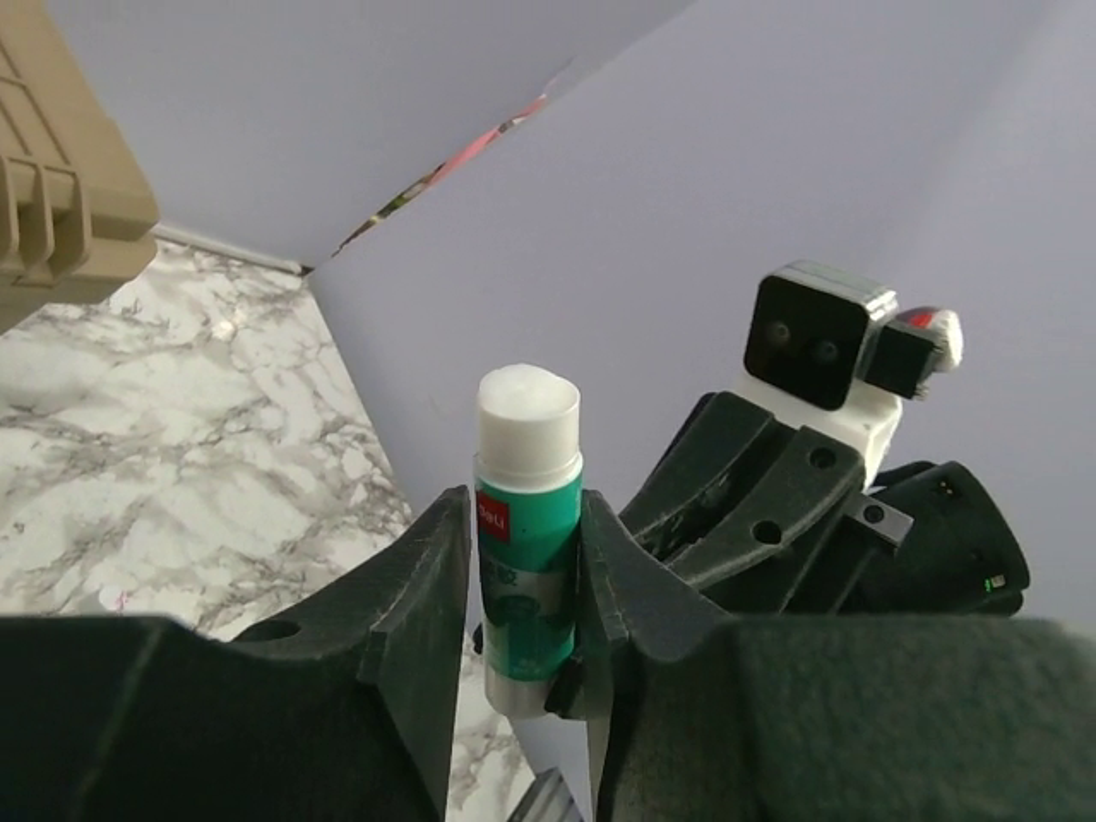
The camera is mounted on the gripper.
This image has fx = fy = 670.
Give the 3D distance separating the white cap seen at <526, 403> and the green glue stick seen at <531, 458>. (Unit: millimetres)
The distance is about 9 millimetres.

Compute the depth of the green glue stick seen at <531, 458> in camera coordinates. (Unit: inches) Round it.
Roughly 4 inches.

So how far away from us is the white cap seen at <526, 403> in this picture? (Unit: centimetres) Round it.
11 centimetres.

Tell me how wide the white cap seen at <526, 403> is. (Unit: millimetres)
Just about 17 millimetres.

